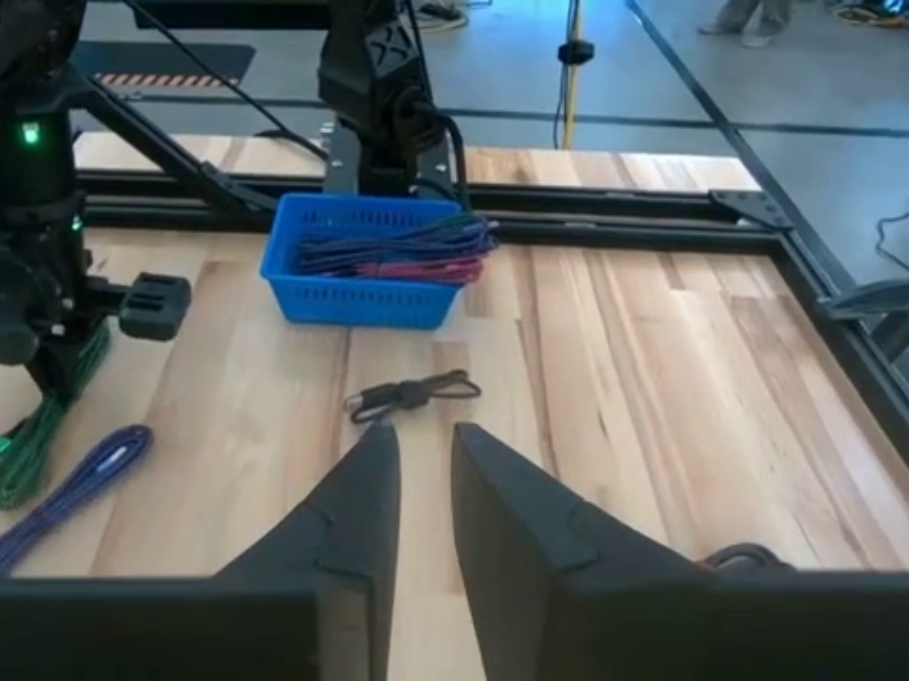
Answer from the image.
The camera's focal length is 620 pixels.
The Euclidean distance from the gripper fingertips to the blue basket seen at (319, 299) is 37 cm.
